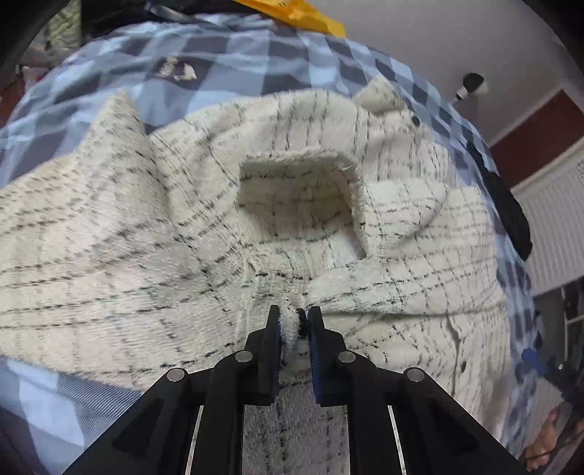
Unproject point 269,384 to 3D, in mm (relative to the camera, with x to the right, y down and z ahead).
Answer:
(-9, 44, 65)

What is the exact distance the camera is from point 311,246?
0.156m

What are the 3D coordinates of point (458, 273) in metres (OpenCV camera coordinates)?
(0.175, 0.023, 0.196)

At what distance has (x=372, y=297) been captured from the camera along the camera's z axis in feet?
0.472

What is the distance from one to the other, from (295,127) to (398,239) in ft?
0.421

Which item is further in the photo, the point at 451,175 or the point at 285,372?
the point at 451,175

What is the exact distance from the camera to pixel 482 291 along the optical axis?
212mm

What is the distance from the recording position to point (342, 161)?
123mm

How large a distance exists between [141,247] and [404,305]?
176 mm

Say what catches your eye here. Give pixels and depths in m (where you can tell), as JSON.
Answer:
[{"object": "cream checked jacket", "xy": [153, 234], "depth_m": 0.101}, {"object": "black garment", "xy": [509, 212]}, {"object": "yellow envelope", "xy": [292, 11]}, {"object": "dark button", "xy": [415, 120], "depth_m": 0.200}, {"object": "blue checked bedspread", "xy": [233, 48]}]

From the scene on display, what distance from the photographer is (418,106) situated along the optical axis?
1.438 ft

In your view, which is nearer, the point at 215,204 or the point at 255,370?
the point at 255,370

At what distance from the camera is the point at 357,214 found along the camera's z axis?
158 mm

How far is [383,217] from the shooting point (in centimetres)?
17.8

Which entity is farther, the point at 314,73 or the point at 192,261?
the point at 314,73

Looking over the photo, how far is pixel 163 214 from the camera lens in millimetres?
108

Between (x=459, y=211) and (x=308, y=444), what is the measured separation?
11.90 inches

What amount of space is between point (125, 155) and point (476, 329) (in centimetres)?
35.1
